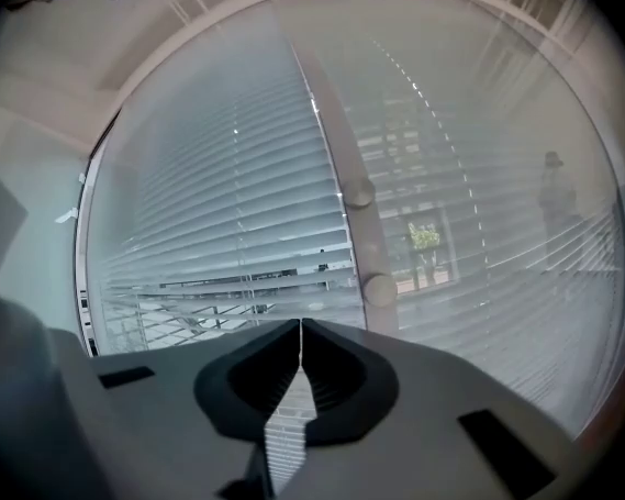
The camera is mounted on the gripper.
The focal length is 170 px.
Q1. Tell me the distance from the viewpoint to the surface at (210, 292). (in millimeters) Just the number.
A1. 241

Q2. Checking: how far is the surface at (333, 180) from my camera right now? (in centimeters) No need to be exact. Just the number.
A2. 21

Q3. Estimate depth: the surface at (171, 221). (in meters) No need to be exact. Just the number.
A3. 0.27

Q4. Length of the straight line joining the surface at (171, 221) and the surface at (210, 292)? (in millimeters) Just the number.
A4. 177

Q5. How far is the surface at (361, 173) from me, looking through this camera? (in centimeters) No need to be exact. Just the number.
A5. 17

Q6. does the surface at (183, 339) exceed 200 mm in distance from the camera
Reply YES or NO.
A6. YES

